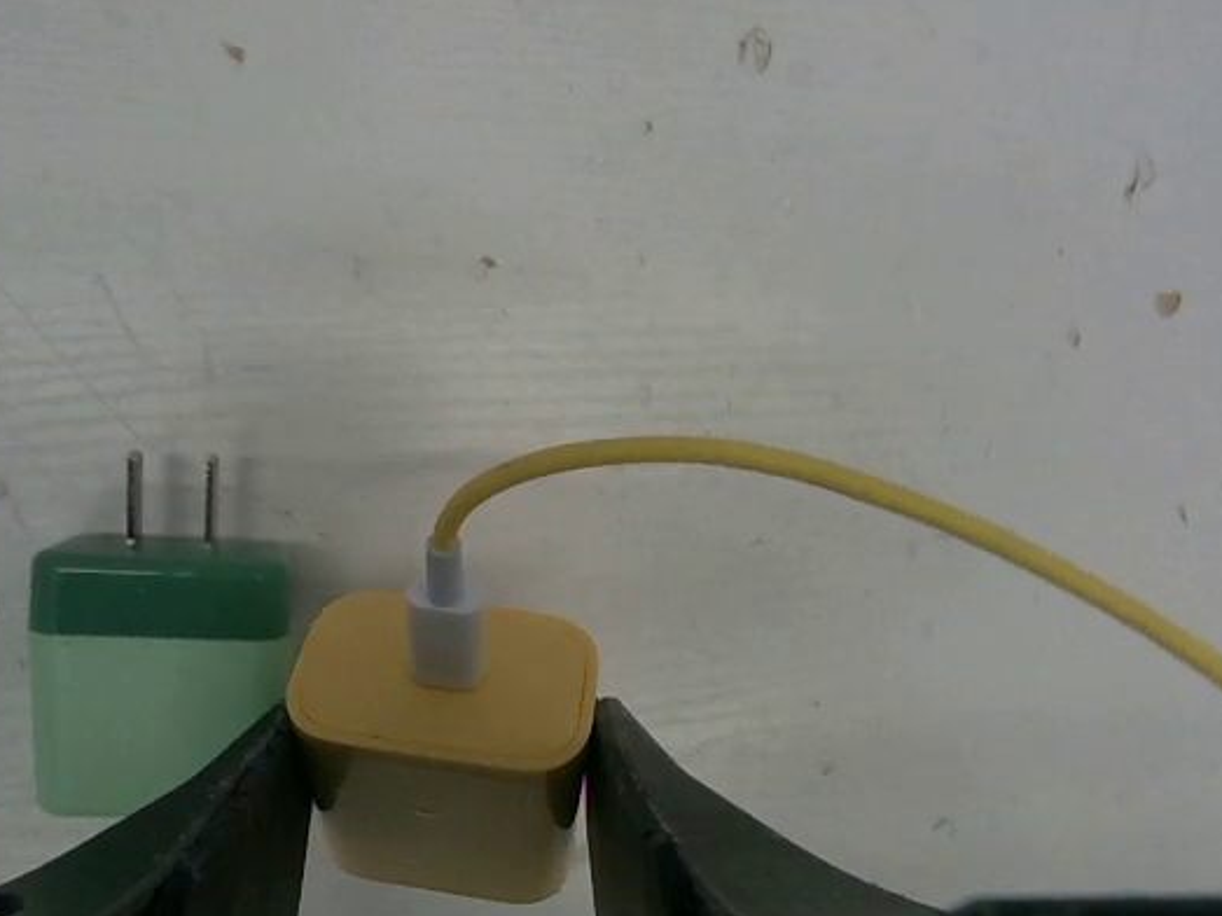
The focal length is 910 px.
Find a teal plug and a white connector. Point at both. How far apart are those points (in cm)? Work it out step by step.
Teal plug: pixel (160, 634), depth ≈ 14.6 cm
White connector: pixel (447, 611), depth ≈ 11.9 cm
Gap in the image plane ≈ 4.8 cm
Depth gap = 14.6 - 11.9 = 2.7 cm
Straight-line distance = sqrt(gap in the image plane^2 + depth gap^2) = sqrt(4.8^2 + 2.7^2) = 5.5 cm
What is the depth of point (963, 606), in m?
0.198
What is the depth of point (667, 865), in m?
0.082
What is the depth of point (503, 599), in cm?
18.1
